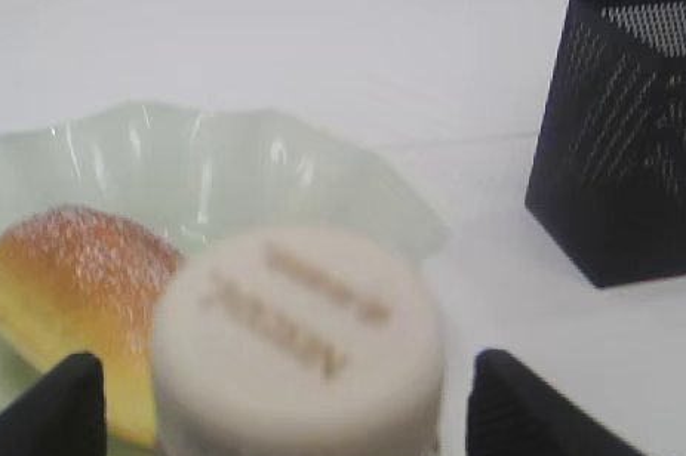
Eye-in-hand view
(1) Which way, closer to the camera or farther from it, must the plate @ (202, 176) be carried to arrive at the bread @ (70, 283)?
Solution: closer
(2) Which side of the image would the plate @ (202, 176) move toward on its way to the bread @ (70, 283), the left or the right?
Solution: left
(3) Toward the bread @ (70, 283) in the image: is the plate @ (202, 176) moved up or down?
Solution: down
